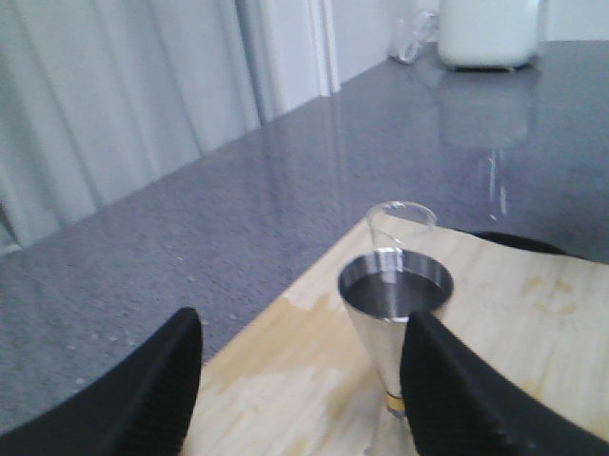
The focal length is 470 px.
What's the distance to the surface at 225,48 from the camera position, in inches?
Looks like 29.3 in.

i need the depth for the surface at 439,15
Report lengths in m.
Its depth is about 1.024 m.

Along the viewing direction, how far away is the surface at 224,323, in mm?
About 384 mm from the camera.

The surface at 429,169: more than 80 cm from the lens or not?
no

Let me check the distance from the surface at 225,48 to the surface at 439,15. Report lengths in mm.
That's roughly 527 mm.

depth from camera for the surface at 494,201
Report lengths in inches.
The depth is 20.5 in.

